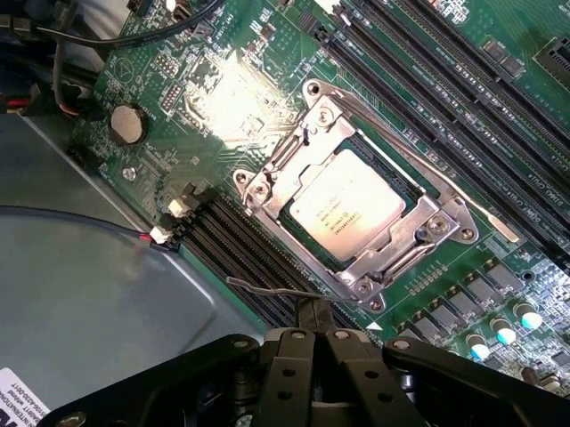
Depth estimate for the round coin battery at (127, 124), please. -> 7.4 in
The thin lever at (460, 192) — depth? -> 5.9 in
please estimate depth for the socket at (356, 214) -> 6.3 in
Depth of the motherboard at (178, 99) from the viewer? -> 7.1 in
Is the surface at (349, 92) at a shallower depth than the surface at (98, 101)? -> yes
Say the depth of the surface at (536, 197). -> 5.6 in
